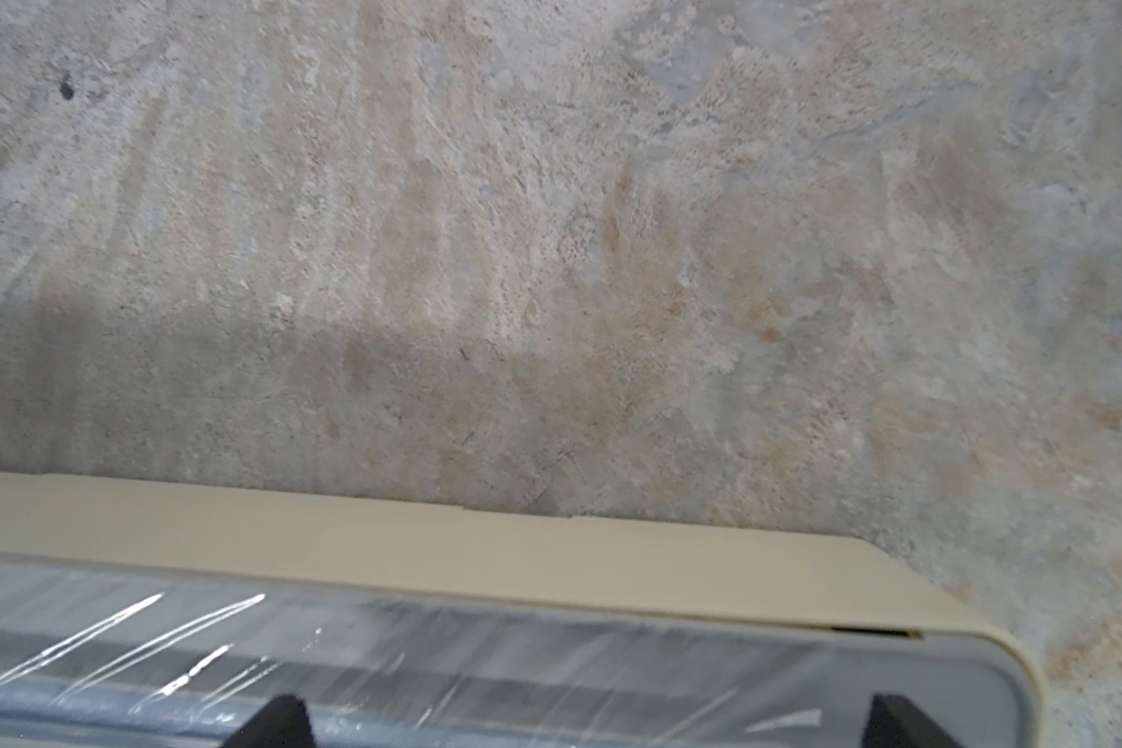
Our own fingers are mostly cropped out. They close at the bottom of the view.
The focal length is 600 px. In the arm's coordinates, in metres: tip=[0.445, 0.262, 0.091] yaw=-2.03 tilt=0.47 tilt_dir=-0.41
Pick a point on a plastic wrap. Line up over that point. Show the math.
Plastic wrap: at (149, 688)
Spot straight below the gripper: (610, 574)
Gap right in the image ≈ -0.090 m
Gap up in the image ≈ -0.007 m
Image right, in the arm's axes = (cos(yaw), sin(yaw)) = (cos(-2.03), sin(-2.03)) = (-0.443, -0.896)
Image up, in the arm's axes = (-sin(yaw), cos(yaw)) = (0.896, -0.443)
Move = gap right · image right + gap up · image up = -0.090 · (-0.443, -0.896) + (-0.007) · (0.896, -0.443) = (0.034, 0.084) m
Goal = tip + move = (0.445, 0.262) + (0.034, 0.084) = (0.479, 0.346) m
Distance to move = √(0.034² + 0.084²) = 0.091 m
Lined up before the move (within 0.02 m)? 0.091 ≥ 0.02, so no
